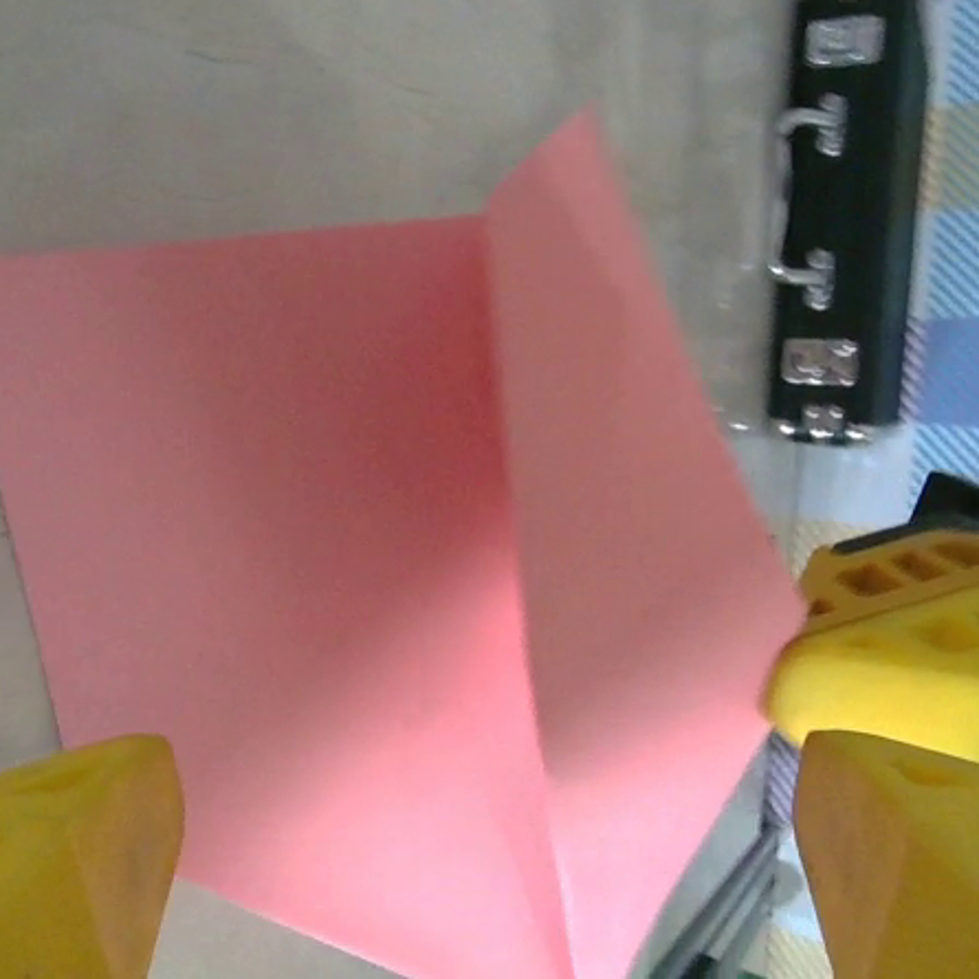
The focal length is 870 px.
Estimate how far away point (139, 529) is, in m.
0.16
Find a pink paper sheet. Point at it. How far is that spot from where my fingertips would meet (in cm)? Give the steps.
Where the fingertips would meet: pixel (485, 780), depth: about 9.3 cm
Pink paper sheet: pixel (381, 515), depth: about 21.5 cm
Forward = object depth - fingertip depth = 21.5 - 9.3 = 12.2 cm
Right of the fingertips: about -2.5 cm
Down from the fingertips: about -2.0 cm
Distance = sqrt(forward^2 + right^2 + down^2) = sqrt(12.2^2 + (-2.5)^2 + (-2.0)^2) = 12.6 cm
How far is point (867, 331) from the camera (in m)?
0.52
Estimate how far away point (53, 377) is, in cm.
14.6
